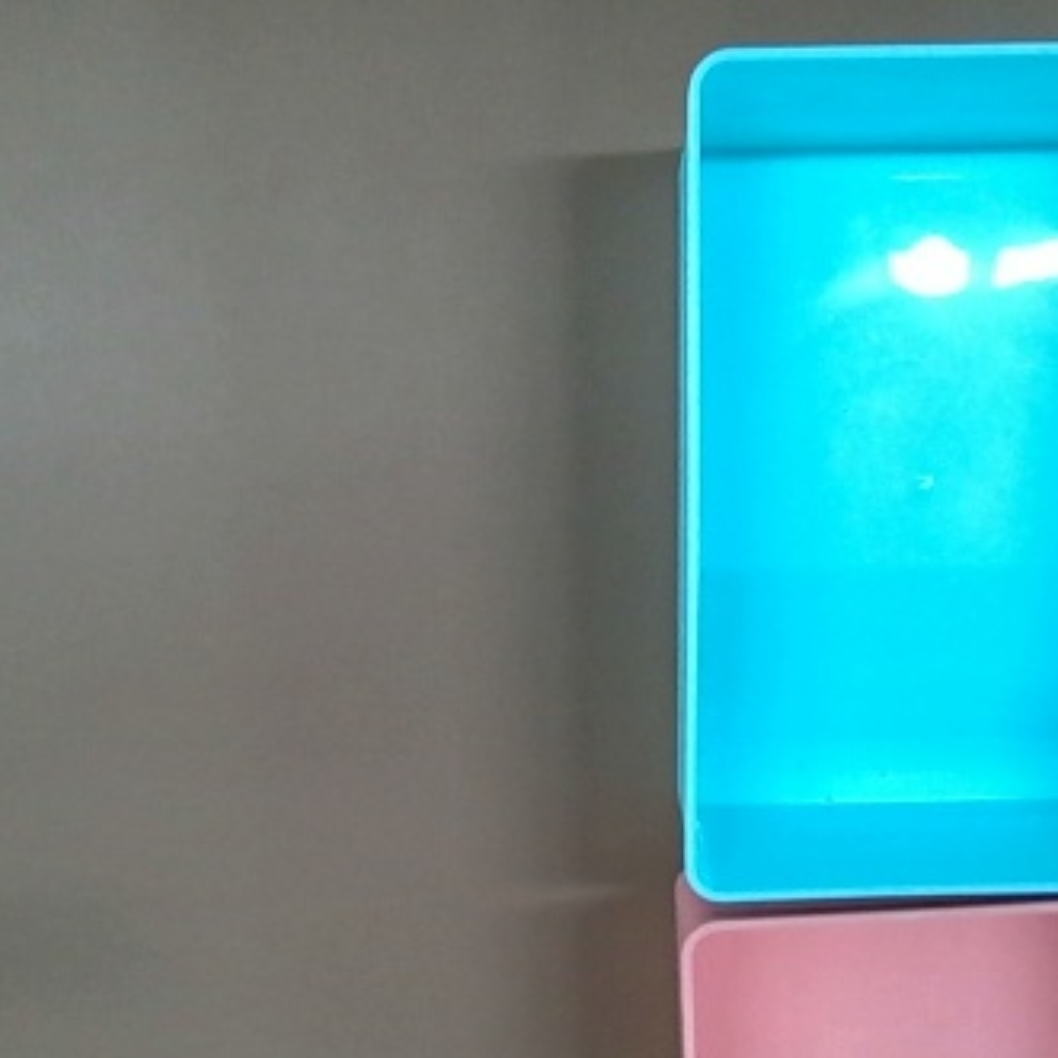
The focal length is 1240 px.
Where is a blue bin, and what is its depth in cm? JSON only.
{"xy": [1011, 289], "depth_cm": 55.2}
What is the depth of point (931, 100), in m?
0.487
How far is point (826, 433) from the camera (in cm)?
56.3
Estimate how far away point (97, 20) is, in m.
0.537
